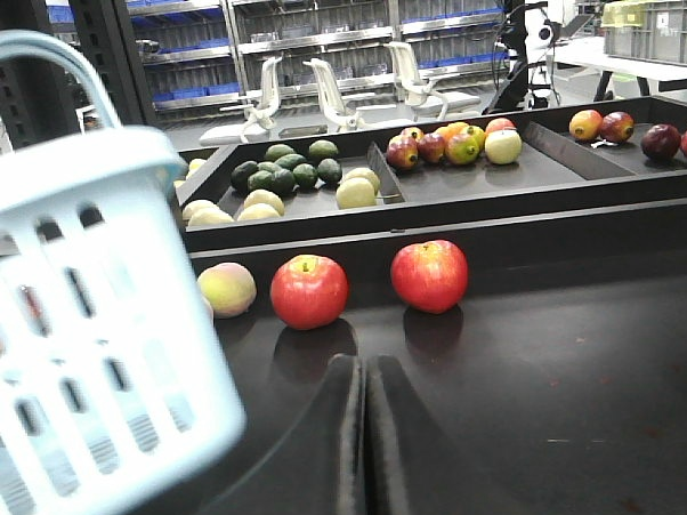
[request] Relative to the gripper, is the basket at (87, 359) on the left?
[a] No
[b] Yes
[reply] b
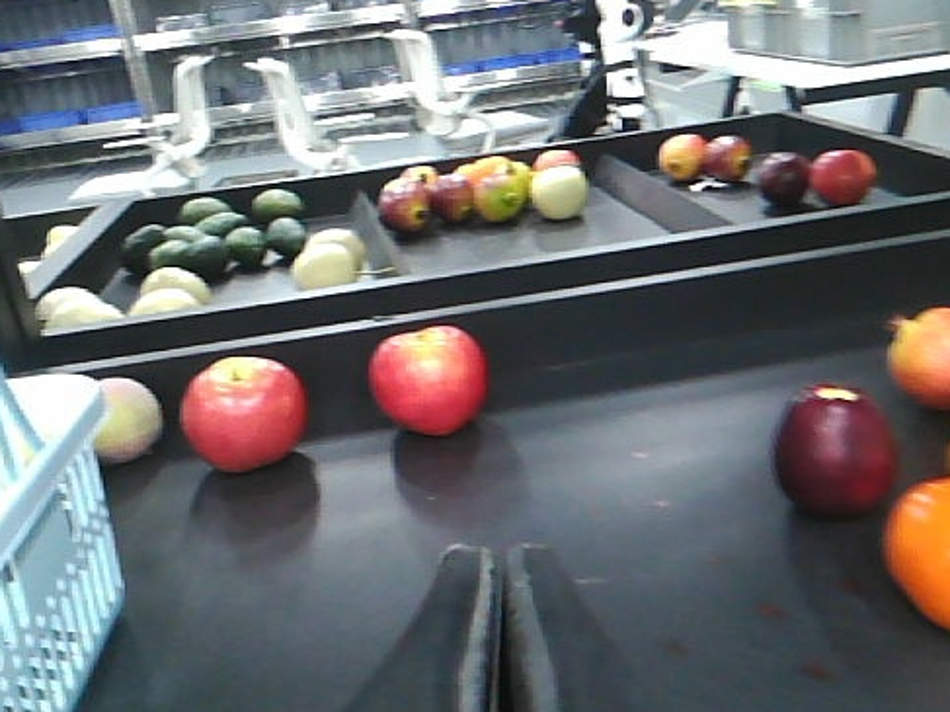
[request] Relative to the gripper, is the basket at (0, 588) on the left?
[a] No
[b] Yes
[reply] b
